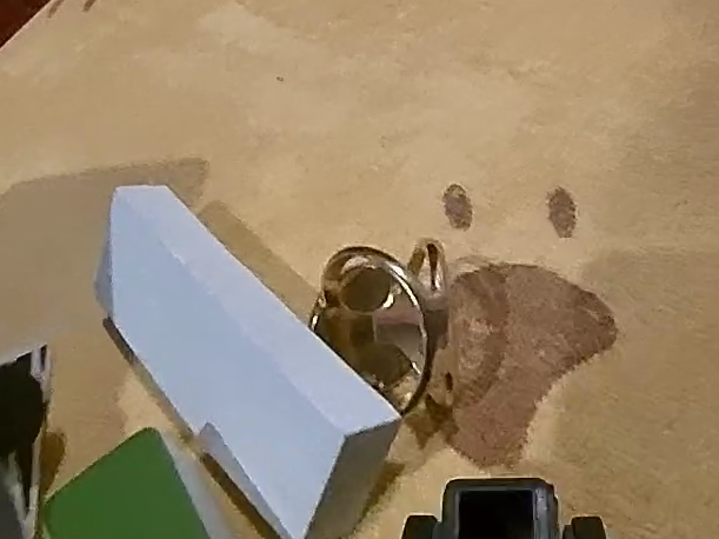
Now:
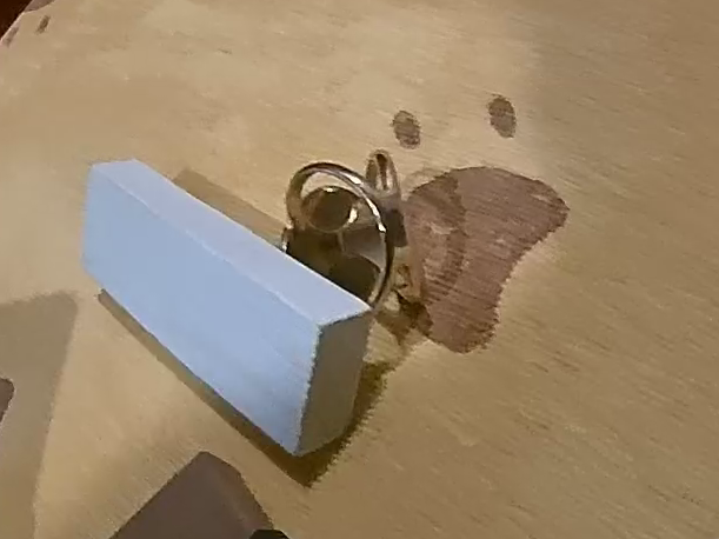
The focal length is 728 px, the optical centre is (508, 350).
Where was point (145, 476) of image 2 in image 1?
hidden
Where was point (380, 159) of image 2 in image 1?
[430, 250]
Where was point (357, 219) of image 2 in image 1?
[394, 305]
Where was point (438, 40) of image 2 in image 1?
[506, 114]
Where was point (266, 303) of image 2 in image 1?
[292, 399]
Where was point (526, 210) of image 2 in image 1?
[574, 324]
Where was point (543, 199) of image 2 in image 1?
[593, 315]
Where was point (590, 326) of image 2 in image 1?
[625, 466]
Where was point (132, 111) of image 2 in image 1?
[170, 123]
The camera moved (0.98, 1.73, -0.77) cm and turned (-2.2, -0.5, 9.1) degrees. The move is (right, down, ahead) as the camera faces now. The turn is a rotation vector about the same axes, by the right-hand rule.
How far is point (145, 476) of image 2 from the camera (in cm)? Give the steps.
Same point in image 1: hidden, so can't triangulate
Estimated depth ≈ 15.0 cm
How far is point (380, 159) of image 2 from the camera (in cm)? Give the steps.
Same point in image 1: (430, 250)
Lens distortion: too large to triangulate
Estimated depth ≈ 16.8 cm
